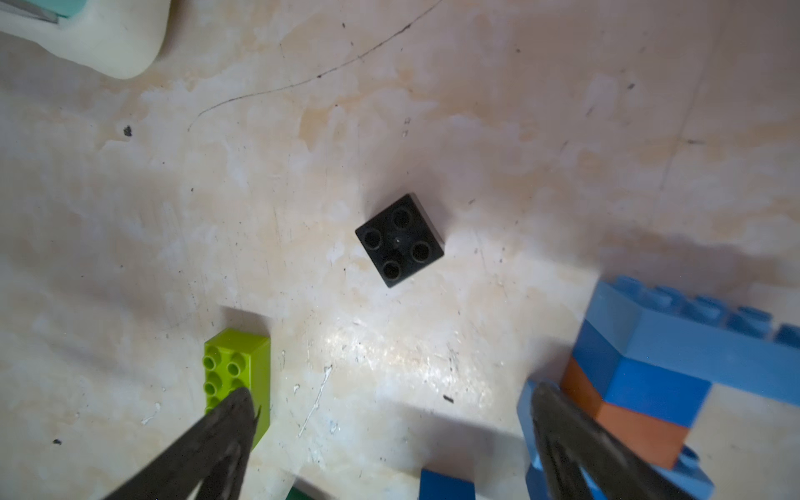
the black square brick at (x=400, y=241) width estimate	3.3 cm.
depth to the black square brick at (x=400, y=241)	13.1 cm.
